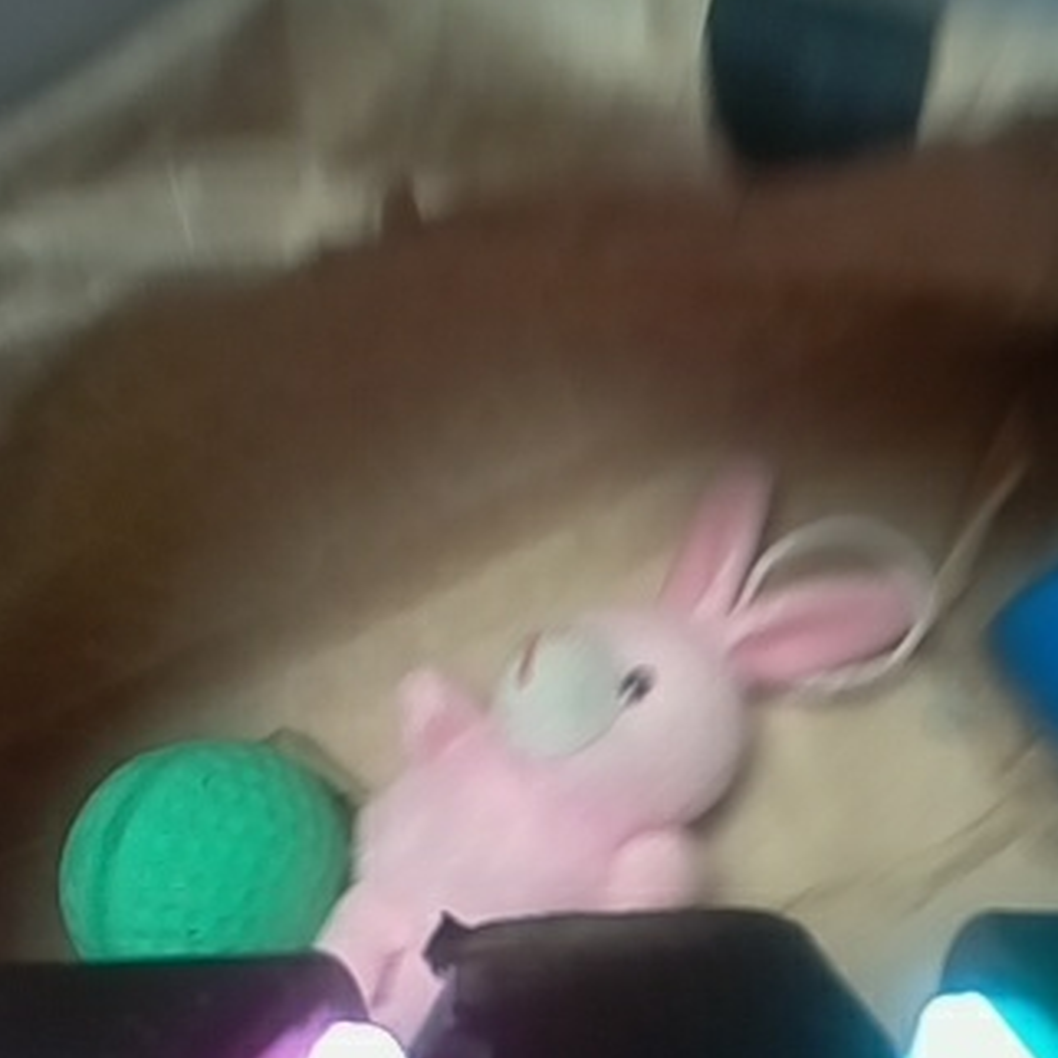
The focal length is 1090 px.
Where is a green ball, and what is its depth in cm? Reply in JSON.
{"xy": [205, 852], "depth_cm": 15.7}
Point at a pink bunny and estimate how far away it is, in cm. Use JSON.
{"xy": [586, 757], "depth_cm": 15.9}
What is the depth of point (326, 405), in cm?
17.3
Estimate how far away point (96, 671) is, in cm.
18.7
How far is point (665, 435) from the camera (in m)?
0.193
